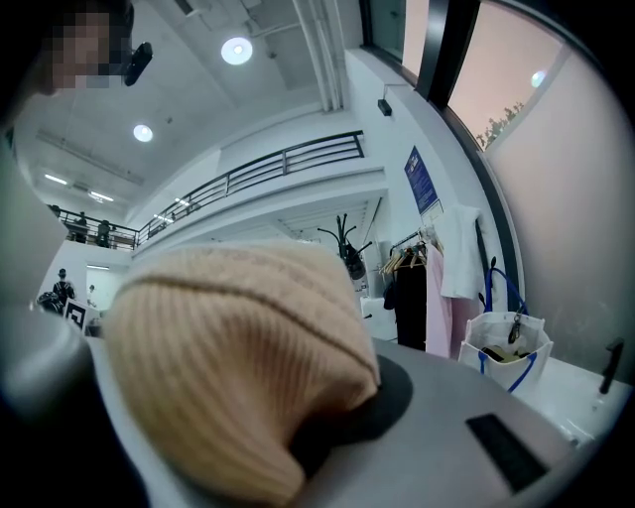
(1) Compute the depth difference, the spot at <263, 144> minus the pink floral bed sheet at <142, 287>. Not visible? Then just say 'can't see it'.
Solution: can't see it
